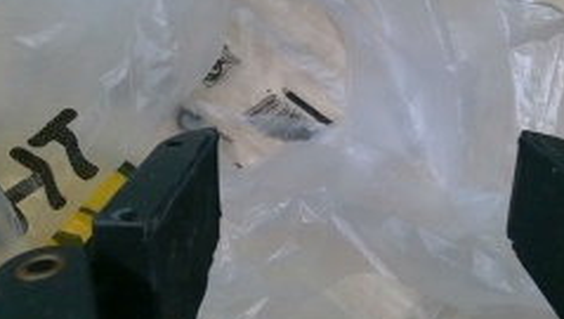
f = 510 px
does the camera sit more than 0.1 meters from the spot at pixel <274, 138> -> Yes
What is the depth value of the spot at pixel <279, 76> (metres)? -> Looks like 0.241 meters.
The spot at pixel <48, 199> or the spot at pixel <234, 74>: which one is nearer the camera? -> That's the spot at pixel <48, 199>.
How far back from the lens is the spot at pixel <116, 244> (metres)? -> It's roughly 0.069 meters from the lens.
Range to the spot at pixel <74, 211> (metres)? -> Close to 0.171 meters.
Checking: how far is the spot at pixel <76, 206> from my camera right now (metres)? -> 0.171 meters or so.
